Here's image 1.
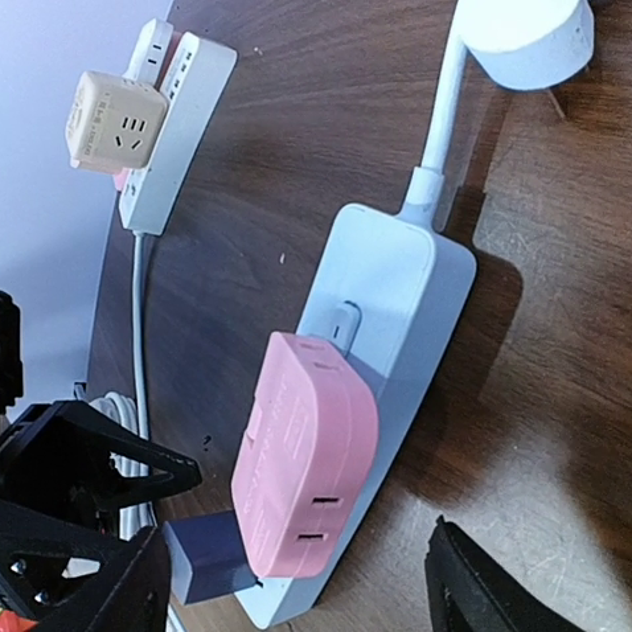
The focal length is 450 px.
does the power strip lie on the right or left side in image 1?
left
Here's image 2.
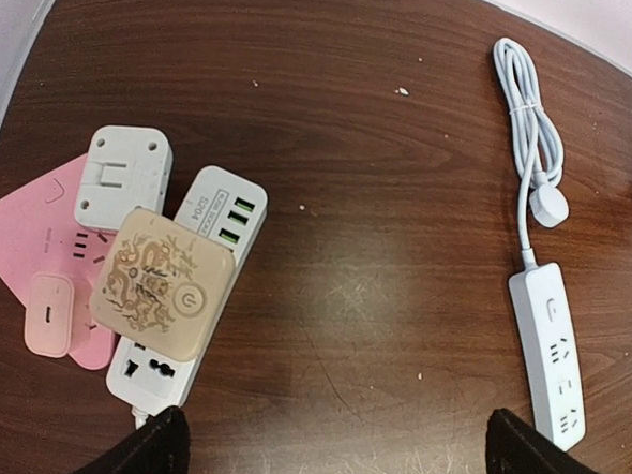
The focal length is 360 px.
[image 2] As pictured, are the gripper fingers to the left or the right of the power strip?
left
